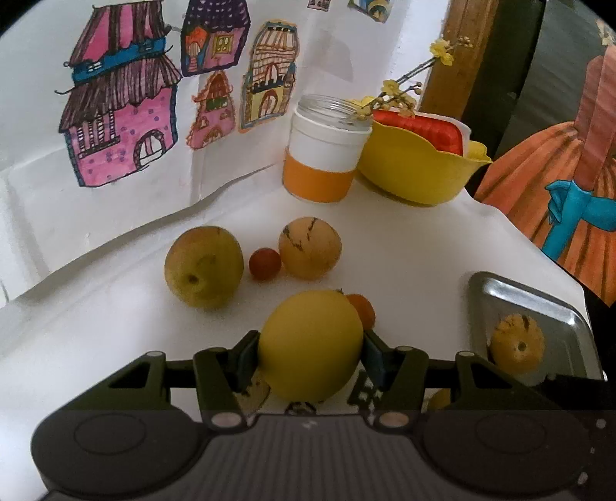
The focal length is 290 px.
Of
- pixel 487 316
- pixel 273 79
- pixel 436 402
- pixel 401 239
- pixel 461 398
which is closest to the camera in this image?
pixel 461 398

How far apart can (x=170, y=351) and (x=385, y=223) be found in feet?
0.83

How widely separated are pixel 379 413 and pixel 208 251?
5.07 inches

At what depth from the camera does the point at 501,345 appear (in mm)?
183

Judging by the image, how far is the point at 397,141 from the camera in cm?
28.2

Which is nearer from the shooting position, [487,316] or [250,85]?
[250,85]

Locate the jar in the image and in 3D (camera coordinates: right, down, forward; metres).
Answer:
[322,148], at (0.013, -0.115, 0.261)

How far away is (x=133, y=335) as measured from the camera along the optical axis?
15.6cm

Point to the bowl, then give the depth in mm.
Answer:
(418,170), 301 mm

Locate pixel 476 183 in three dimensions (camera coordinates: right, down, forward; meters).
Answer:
(0.428, -0.215, 0.622)

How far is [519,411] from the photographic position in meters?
0.05

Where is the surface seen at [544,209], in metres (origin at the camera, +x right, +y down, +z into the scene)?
(0.595, -0.147, 0.532)

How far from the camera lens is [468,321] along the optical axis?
0.753 feet

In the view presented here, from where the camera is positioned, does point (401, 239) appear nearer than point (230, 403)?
No

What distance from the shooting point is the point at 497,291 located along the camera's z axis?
0.26m

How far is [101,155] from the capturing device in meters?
0.12

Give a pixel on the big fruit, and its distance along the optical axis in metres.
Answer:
[310, 346], 0.118 metres

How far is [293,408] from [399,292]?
137 mm

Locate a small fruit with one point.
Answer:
(362, 308)

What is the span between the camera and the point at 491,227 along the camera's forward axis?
0.38m

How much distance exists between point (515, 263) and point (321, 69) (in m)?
0.35
